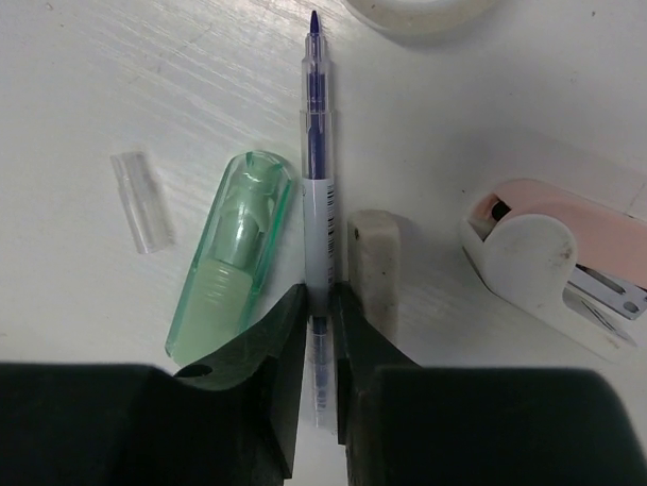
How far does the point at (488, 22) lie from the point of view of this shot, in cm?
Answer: The distance between the lens and the point at (488, 22) is 11.2 cm.
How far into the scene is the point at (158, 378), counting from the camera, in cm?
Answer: The point at (158, 378) lies at roughly 3.5 cm from the camera.
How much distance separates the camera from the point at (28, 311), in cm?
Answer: From the lens, the point at (28, 311) is about 16.4 cm away.
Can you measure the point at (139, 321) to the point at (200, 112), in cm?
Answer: As the crow flies, the point at (139, 321) to the point at (200, 112) is 8.4 cm.
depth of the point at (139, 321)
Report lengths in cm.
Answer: The camera sees the point at (139, 321) at a depth of 16.1 cm.
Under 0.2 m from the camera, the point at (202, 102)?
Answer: Yes.
